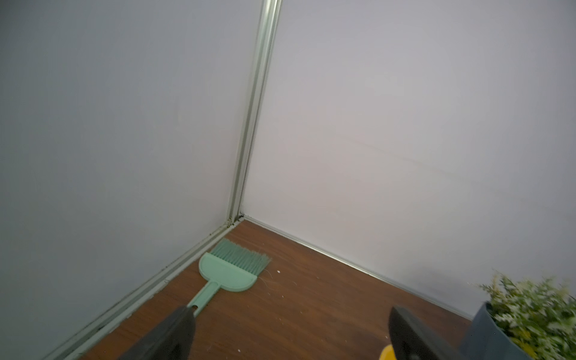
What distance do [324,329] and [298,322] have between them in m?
0.050

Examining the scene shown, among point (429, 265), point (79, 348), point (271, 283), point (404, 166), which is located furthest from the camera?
point (429, 265)

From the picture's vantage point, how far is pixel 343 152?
50.2 cm

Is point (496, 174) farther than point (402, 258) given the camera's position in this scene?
No

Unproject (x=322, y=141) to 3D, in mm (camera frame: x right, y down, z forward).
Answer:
(86, -124, 506)

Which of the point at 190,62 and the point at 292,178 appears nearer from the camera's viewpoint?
the point at 190,62

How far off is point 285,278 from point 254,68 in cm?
45.3

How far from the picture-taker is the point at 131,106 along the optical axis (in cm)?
24.4

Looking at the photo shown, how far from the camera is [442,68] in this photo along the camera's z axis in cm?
40.5

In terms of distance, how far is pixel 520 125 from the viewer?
1.300ft

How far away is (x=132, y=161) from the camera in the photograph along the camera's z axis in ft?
0.868

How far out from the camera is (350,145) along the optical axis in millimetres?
492

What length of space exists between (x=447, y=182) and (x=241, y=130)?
0.498 metres

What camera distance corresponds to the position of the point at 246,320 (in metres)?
0.339

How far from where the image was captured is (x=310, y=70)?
18.40 inches

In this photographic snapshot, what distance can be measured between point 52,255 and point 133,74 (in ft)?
0.671

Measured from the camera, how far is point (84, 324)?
0.866 feet

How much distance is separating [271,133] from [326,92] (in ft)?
0.541

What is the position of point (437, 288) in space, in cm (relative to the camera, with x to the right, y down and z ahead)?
(39.1, 22.9, 52.8)

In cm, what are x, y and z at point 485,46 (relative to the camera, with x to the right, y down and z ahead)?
(37.1, -26.3, 38.0)

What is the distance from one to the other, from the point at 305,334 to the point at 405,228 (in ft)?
1.140

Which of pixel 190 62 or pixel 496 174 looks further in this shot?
pixel 496 174

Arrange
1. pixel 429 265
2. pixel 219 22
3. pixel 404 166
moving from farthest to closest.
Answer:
pixel 429 265
pixel 404 166
pixel 219 22
